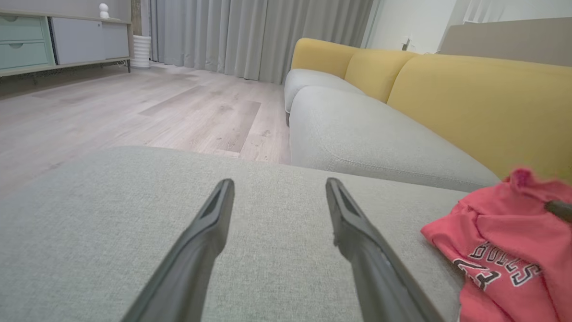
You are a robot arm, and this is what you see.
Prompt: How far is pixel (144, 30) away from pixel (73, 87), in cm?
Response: ~163.1cm

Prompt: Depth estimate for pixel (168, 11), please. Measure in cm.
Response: Pixel (168, 11) sits about 310.3cm away.

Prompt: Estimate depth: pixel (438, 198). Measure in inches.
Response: Around 15.3in.

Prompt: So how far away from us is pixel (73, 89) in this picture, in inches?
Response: Pixel (73, 89) sits about 65.6in away.

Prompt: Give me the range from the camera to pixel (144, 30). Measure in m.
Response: The depth is 2.909m.

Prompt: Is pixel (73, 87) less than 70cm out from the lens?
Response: no

